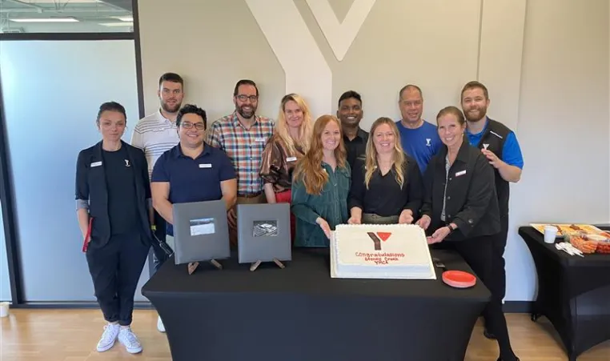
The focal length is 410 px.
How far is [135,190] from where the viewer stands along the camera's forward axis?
2.58m

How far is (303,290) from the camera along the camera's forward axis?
167 cm

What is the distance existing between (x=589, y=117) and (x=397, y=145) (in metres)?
1.75

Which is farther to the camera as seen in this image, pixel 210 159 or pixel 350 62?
pixel 350 62

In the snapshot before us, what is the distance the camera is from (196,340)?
1794 millimetres

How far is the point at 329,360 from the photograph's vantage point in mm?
1772

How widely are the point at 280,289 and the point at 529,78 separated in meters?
2.46

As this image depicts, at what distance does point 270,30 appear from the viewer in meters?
2.99

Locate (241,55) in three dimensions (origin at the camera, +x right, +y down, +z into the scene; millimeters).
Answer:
(-469, -920, 3018)

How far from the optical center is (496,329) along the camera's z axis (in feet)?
7.61

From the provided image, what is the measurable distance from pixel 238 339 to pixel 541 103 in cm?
267

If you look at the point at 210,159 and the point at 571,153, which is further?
the point at 571,153

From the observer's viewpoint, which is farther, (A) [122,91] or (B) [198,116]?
(A) [122,91]

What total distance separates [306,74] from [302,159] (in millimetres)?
965

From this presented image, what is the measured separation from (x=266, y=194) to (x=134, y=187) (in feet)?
2.70

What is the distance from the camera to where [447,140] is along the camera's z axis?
222 cm

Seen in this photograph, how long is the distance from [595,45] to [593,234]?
1.35 metres

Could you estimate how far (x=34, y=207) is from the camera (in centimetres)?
324

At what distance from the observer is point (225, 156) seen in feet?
8.16

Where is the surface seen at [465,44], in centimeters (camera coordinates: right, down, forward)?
(116, -98, 296)

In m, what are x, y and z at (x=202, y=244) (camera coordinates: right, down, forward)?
(-0.46, 0.29, 1.83)
